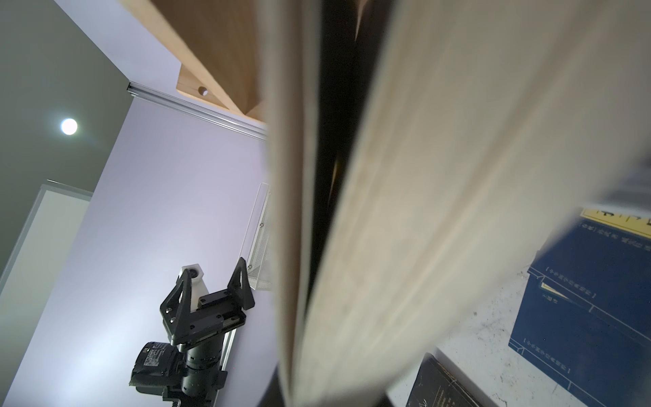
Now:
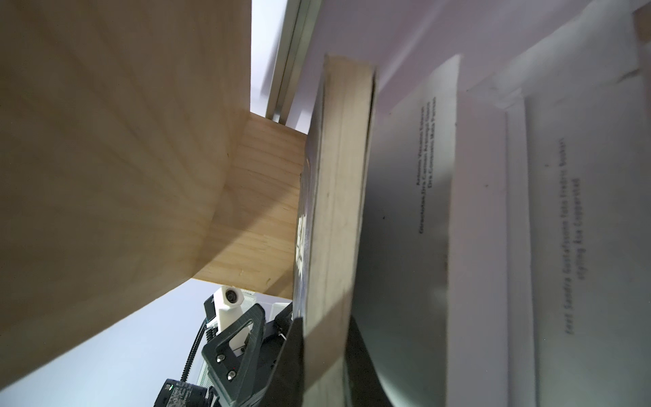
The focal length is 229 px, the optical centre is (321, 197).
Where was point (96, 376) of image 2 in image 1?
[171, 238]
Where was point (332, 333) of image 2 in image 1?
moved
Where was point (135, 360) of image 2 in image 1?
[199, 230]
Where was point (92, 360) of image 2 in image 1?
[166, 226]
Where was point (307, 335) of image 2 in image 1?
moved
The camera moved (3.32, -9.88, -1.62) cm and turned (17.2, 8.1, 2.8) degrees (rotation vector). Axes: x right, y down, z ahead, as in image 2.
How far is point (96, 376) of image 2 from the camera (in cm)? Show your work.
Same point in image 1: (171, 238)
Lens distortion: small, but non-square pixels can throw off triangulation
Depth by eye ~ 63.4 cm
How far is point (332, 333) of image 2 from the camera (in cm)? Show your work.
Same point in image 1: it moved, so can't triangulate
Depth by eye ~ 7.0 cm
